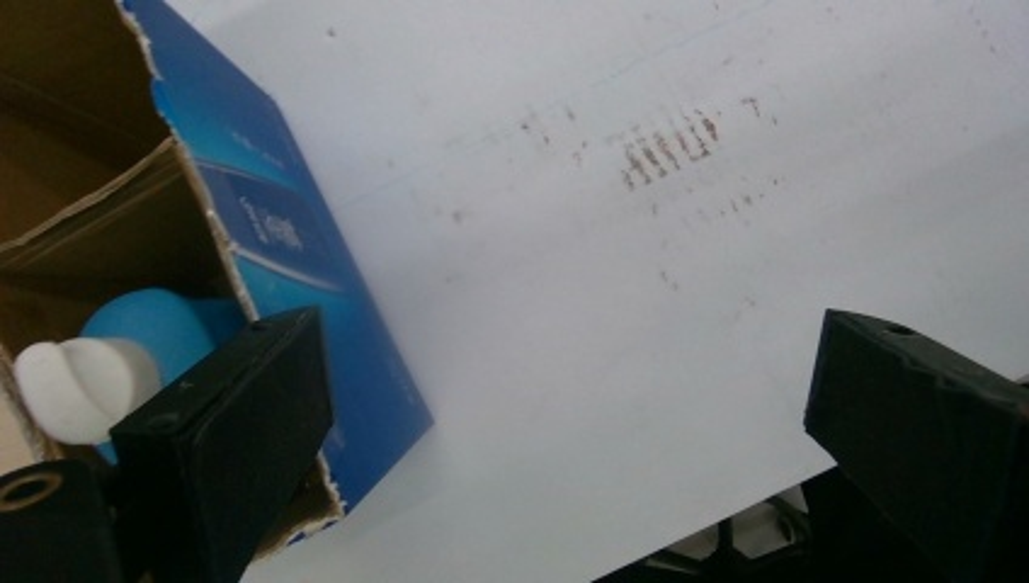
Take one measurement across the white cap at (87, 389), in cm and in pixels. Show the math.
Real size ≈ 3.2 cm
Edges: (87, 338), (87, 443)
Size in pixels = 443 − 338 = 105 px
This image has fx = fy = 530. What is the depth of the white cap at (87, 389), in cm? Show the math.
Depth = focal length × real size ÷ size in pixels = 530 × 3.2 ÷ 105 = 16.2 cm
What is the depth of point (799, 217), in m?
0.35
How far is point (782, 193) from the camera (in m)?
0.35
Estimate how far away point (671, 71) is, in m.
0.36
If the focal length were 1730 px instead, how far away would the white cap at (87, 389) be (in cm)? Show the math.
Depth = focal length × real size ÷ size in pixels = 1730 × 3.2 ÷ 105 = 52.7 cm
